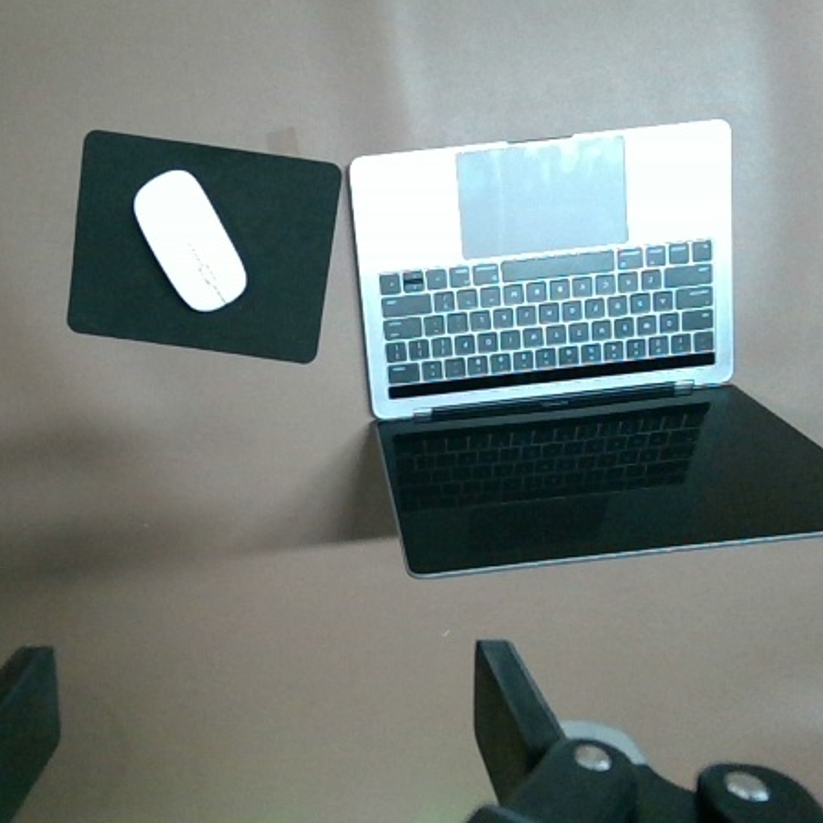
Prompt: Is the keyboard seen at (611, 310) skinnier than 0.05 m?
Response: No.

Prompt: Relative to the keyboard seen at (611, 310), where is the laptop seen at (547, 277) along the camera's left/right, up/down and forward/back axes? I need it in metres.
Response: Left 0.05 m, up 0.03 m, back 0.01 m.

